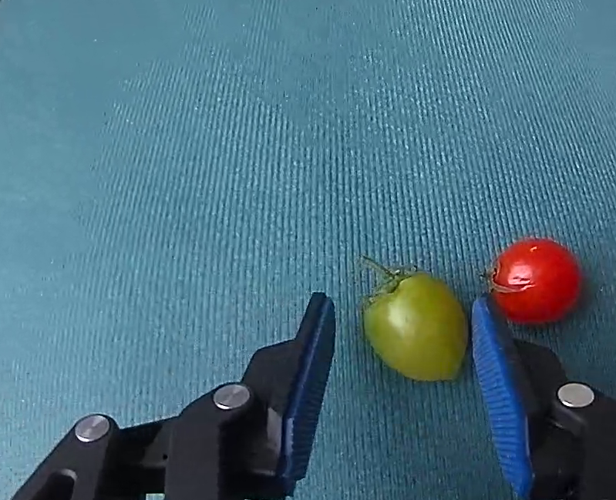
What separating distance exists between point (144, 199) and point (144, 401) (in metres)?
0.07

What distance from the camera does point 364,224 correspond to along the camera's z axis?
157 millimetres

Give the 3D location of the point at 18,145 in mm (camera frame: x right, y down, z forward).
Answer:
(-134, -41, 183)

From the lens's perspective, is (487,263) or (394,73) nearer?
(487,263)

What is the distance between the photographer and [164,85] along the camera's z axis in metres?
0.19

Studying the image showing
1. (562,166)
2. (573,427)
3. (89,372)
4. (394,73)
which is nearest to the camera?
(573,427)

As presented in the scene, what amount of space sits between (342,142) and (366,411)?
0.314 feet

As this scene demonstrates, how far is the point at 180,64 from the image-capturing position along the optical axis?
19.5cm

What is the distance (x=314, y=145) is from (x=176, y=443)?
125 mm

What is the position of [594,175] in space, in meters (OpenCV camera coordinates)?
(0.110, -0.027, 0.159)

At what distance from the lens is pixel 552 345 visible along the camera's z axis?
0.14 meters

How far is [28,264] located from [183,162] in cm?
7.4

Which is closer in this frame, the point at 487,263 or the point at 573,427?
the point at 573,427

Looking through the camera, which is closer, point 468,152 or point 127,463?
point 127,463

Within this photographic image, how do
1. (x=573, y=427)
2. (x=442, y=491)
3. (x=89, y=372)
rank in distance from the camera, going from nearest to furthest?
1. (x=573, y=427)
2. (x=442, y=491)
3. (x=89, y=372)

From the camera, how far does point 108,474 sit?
6.5cm

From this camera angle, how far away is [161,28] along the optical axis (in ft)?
0.68

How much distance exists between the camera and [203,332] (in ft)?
0.48

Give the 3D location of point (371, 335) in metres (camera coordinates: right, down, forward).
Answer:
(0.017, 0.023, 0.127)

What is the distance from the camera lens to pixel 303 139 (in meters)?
0.17

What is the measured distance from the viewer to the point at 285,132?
0.17 metres

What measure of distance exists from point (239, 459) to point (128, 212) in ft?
0.38
